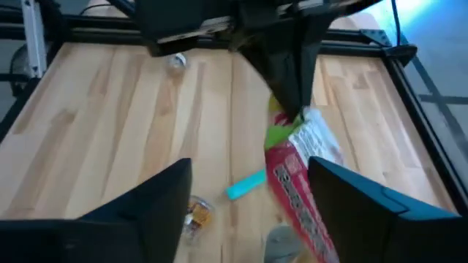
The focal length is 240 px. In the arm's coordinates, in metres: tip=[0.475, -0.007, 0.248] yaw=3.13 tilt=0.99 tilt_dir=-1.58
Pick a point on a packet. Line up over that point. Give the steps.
Packet: at (300, 175)
Spot straight below the gripper: (238, 254)
Error right in the picture ≈ 0.032 m
Error up in the picture ≈ 0.014 m
Picture right, in the arm's axes = (cos(yaw), sin(yaw)) = (cos(3.13), sin(3.13)) = (-1.000, 0.012)
Picture up, in the arm's axes = (-sin(yaw), cos(yaw)) = (-0.012, -1.000)
Move = error right × picture right + error up × picture up = 0.032 × (-1.000, 0.012) + 0.014 × (-0.012, -1.000) = (-0.032, -0.014) m
New position = tip + move = (0.475, -0.007) + (-0.032, -0.014) = (0.443, -0.021) m
Distance to move = √((-0.032)² + (-0.014)²) = 0.035 m
Lined up to begin with (within 0.02 m)? 0.035 ≥ 0.02, so no
